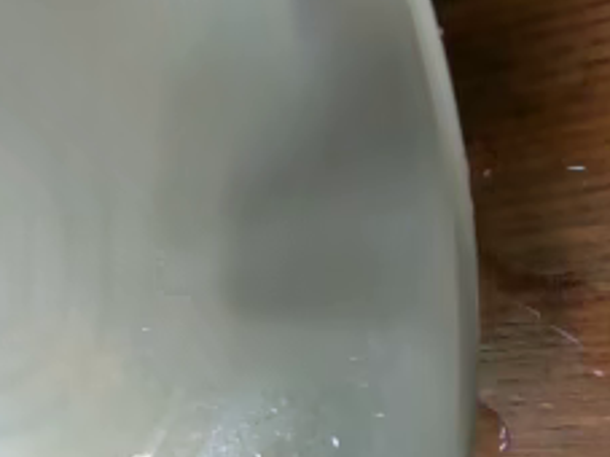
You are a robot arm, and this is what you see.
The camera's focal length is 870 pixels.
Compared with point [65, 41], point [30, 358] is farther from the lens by 24 mm.
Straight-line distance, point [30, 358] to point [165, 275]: 34 mm.
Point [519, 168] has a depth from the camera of 114 mm.
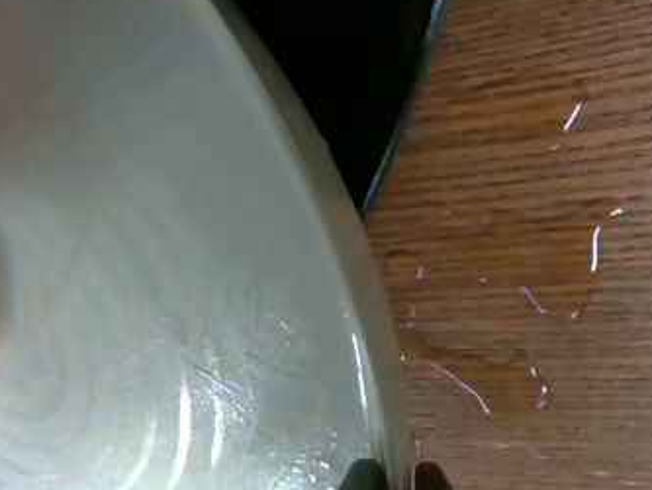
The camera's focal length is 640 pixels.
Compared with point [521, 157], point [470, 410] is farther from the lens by 26 mm.
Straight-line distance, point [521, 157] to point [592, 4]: 24 mm.
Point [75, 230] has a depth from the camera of 133 mm.
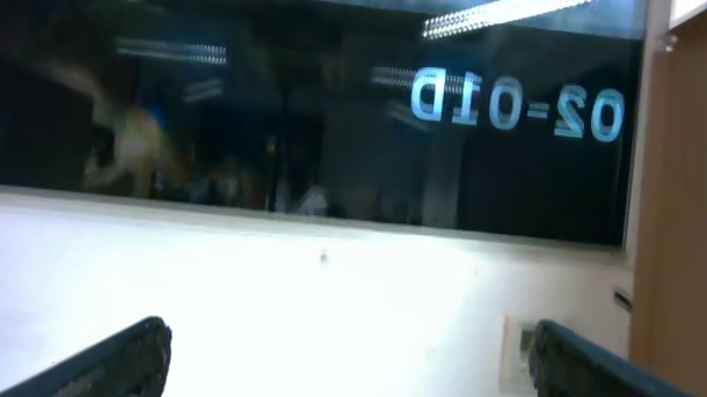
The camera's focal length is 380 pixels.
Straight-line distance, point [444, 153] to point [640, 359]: 516 mm.
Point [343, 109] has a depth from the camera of 672 mm.
